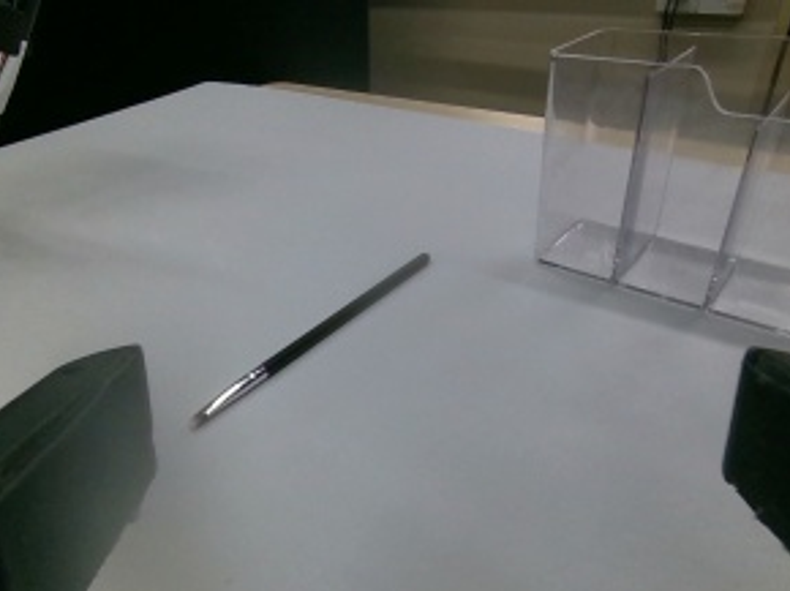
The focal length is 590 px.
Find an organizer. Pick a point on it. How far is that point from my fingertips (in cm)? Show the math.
Where the fingertips would meet: pixel (429, 359), depth ≈ 11.2 cm
Organizer: pixel (725, 140), depth ≈ 22.1 cm
Ahead = object depth - fingertip depth = 22.1 - 11.2 = 10.9 cm
Right of the fingertips ≈ 12.0 cm
Down from the fingertips ≈ -7.6 cm
Distance = √(ahead² + right² + down²) = √(10.9² + 12.0² + (-7.6)²) = 17.9 cm
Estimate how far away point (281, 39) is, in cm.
116.1
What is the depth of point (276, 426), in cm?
22.4
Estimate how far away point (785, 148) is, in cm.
20.9
